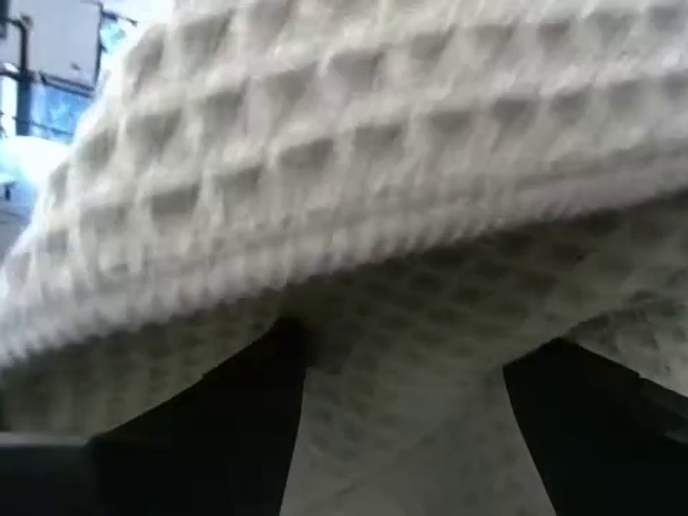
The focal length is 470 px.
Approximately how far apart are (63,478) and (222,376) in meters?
0.038

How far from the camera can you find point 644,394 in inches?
2.60

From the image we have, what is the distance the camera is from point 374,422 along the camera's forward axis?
0.102 metres

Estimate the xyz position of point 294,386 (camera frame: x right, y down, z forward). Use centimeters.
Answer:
(-1.0, 2.5, 9.1)

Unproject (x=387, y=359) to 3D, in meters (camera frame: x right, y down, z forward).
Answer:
(0.009, 0.021, 0.095)

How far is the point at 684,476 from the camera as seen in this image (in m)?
0.052

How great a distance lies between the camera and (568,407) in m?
0.076

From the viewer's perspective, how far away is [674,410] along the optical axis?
61 mm

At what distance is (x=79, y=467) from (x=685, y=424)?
68 mm

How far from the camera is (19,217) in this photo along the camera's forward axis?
391.7 cm

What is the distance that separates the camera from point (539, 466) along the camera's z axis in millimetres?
87

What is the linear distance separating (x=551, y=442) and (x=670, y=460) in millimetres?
29

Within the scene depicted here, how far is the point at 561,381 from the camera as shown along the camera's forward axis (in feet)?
0.256

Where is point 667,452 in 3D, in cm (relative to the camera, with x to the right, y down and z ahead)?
(3.9, 2.4, 5.4)

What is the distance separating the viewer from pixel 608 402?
6.6 cm
